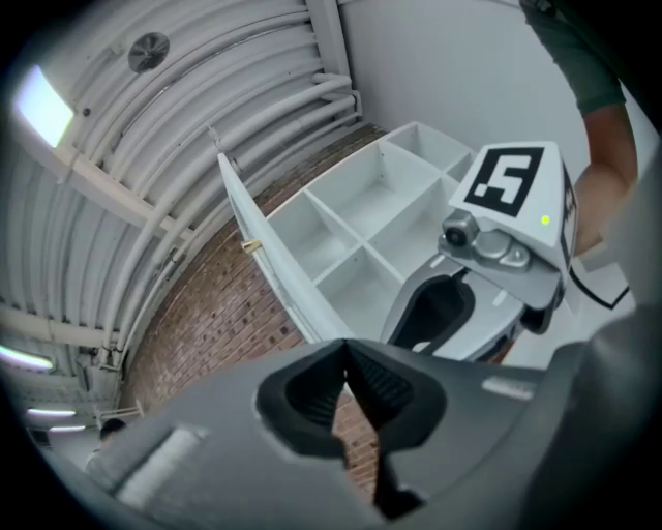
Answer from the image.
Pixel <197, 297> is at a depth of 87 centimeters.
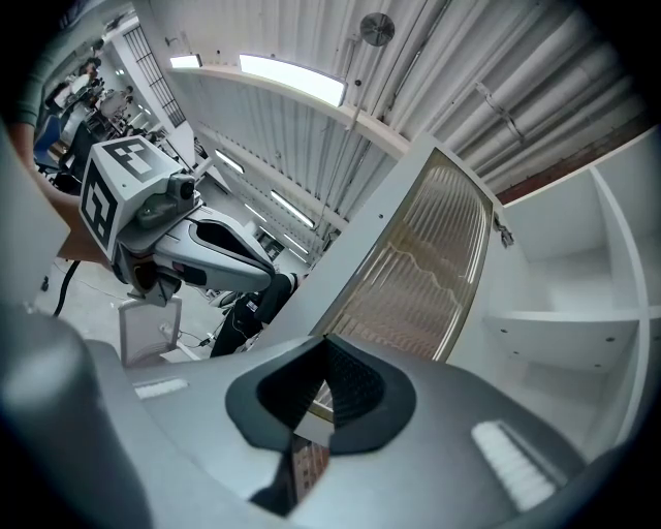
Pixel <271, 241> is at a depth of 427 centimeters.
